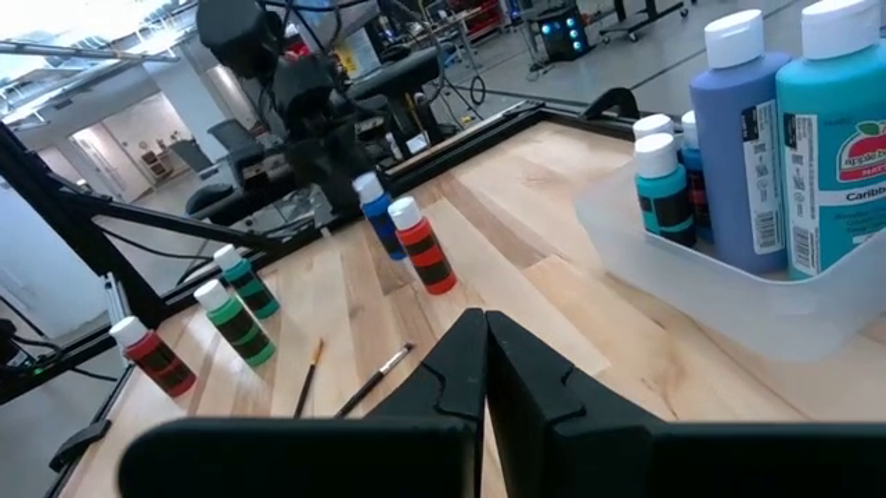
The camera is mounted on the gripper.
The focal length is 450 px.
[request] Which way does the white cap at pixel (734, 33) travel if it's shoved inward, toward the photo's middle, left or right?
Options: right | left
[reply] left
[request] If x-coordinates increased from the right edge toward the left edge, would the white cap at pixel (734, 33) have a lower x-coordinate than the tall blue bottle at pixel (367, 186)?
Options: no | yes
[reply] yes
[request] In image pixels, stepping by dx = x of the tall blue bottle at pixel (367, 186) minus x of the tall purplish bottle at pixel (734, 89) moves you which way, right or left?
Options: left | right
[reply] left
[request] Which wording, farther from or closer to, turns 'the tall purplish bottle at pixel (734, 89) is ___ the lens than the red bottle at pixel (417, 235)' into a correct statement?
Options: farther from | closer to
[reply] closer to
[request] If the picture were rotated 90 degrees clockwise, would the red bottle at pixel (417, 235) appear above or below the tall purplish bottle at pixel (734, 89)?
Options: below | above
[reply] above
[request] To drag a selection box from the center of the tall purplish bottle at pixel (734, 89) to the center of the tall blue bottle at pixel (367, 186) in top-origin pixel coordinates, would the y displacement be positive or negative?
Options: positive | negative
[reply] positive
